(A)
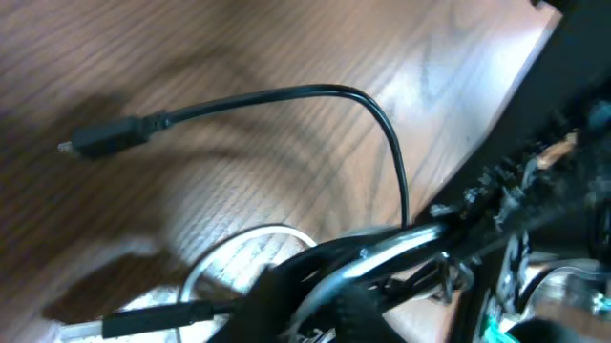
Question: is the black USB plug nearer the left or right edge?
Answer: left

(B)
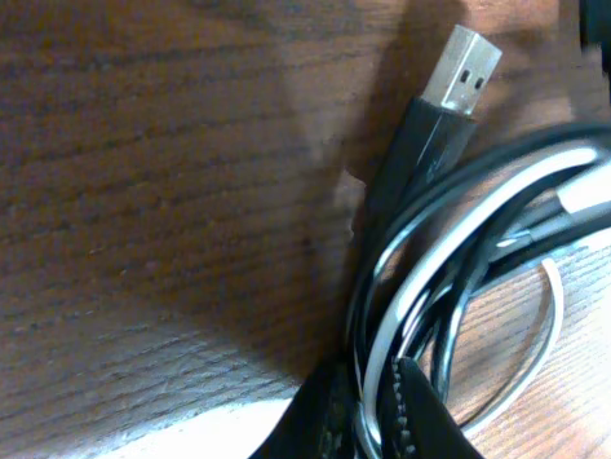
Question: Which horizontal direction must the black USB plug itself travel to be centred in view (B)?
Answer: left

